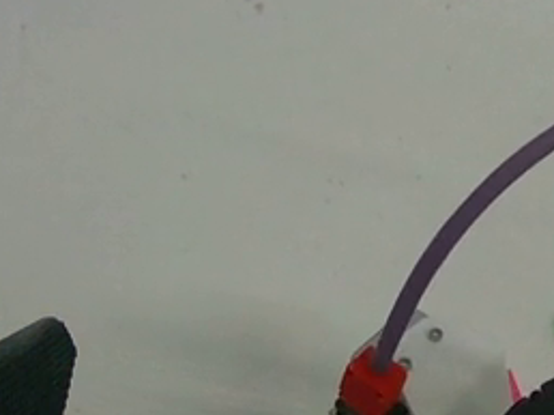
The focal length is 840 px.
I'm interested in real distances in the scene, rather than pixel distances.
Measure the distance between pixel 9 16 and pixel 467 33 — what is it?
0.976 feet

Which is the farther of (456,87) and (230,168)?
(456,87)

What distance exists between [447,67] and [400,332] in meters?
0.305

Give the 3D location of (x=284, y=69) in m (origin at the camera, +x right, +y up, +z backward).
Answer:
(0.006, 0.085, -0.528)

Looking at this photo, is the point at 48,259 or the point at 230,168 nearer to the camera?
the point at 48,259

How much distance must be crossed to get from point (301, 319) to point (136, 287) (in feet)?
0.297

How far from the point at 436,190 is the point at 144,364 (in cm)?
21.1

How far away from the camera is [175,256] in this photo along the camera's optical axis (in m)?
0.458

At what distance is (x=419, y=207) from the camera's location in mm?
513

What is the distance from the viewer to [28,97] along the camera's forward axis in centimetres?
47.4

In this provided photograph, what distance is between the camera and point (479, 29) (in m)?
0.587

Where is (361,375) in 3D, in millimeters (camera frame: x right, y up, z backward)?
(31, -62, -305)

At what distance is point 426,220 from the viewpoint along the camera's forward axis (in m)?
0.511

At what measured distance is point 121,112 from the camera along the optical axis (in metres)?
0.485

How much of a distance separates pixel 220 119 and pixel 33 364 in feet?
1.212

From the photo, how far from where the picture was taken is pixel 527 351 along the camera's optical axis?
49.1 cm

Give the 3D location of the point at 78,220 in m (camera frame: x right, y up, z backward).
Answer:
(-0.104, -0.007, -0.453)

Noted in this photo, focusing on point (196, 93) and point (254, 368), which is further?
point (196, 93)

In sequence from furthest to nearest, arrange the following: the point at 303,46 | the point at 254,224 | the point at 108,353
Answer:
the point at 303,46 > the point at 254,224 > the point at 108,353

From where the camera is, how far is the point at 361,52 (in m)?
0.550

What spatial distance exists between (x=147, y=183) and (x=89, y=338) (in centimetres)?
9.3

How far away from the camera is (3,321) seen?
1.383ft

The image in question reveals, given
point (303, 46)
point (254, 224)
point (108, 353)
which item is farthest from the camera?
point (303, 46)
